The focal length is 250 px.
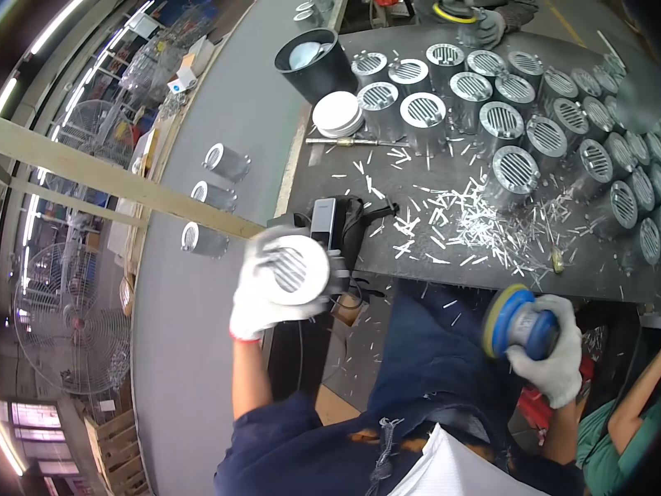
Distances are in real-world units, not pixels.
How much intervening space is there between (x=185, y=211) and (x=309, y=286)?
26.5 cm

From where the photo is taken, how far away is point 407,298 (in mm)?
617

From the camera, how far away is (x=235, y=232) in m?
0.50

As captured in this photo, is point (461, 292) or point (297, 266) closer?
point (297, 266)

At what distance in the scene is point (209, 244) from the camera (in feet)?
2.17

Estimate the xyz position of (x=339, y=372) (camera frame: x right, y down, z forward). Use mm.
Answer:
(58, 683, 1279)

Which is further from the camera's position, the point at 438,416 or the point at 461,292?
the point at 461,292

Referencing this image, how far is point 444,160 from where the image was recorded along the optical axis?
0.49 meters

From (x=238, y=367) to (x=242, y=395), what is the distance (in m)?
0.05

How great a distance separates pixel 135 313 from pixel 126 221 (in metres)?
0.47

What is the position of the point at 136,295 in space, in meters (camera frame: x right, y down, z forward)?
(-0.954, 0.242, 0.974)

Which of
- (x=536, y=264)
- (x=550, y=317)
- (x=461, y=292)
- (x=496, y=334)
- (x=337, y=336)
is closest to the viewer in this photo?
(x=550, y=317)

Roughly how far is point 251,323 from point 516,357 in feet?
1.19

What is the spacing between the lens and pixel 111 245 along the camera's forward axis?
117.7 centimetres

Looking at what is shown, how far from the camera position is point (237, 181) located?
745mm

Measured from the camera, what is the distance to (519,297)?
27.0 cm

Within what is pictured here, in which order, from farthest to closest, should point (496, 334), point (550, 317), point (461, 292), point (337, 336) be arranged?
point (337, 336)
point (461, 292)
point (496, 334)
point (550, 317)

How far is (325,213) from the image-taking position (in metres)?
0.52

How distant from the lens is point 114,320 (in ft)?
5.08

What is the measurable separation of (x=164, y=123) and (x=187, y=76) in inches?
13.93

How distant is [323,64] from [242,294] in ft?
1.91

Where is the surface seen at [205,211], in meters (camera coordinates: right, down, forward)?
(-0.228, -0.067, 0.422)

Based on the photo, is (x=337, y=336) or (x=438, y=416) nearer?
(x=438, y=416)
